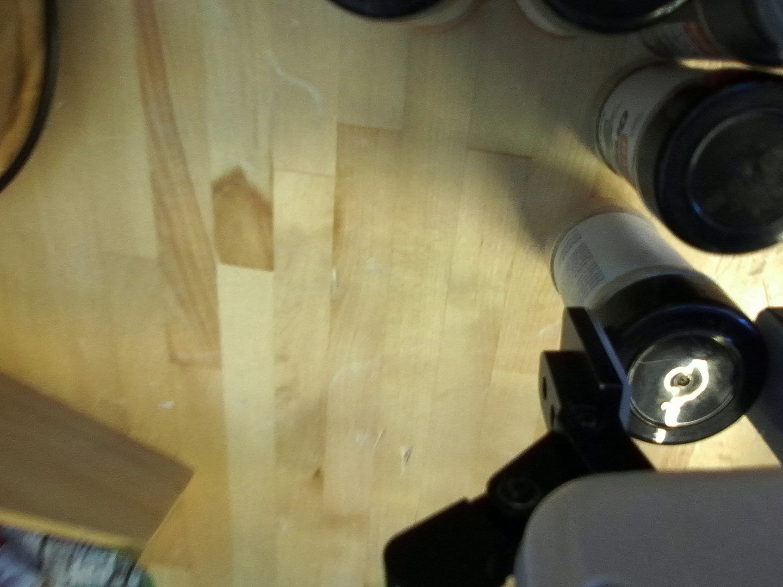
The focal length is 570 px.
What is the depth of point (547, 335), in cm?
28.1
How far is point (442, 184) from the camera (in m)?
0.253
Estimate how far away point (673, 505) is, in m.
0.076
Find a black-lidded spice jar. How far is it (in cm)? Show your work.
Position in the image: (719, 137)
Endpoints: (712, 252), (725, 69)
Size in pixels = sqrt((725 - 712)^2 + (252 - 69)^2) = 183 px
True size ≈ 4.4 cm
Depth = focal length * true size / size in pixels = 570 * 4.4 / 183 = 13.7 cm
